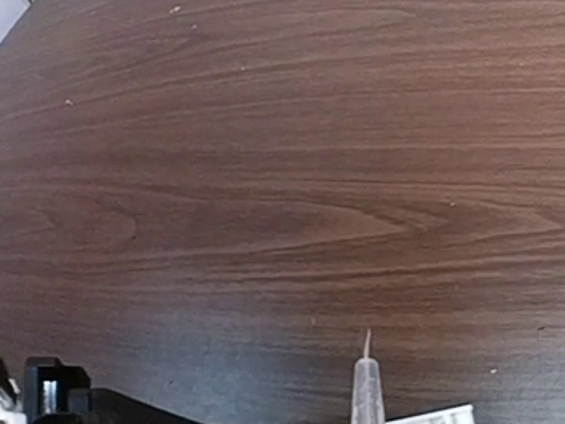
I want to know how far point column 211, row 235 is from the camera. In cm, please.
32.8 centimetres

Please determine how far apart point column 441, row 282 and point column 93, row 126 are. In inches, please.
13.2 inches

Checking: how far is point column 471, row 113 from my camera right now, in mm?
304 millimetres

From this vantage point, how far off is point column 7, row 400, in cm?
12.9 centimetres

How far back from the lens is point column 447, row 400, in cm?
22.0 centimetres

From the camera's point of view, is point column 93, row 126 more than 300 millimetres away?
Yes

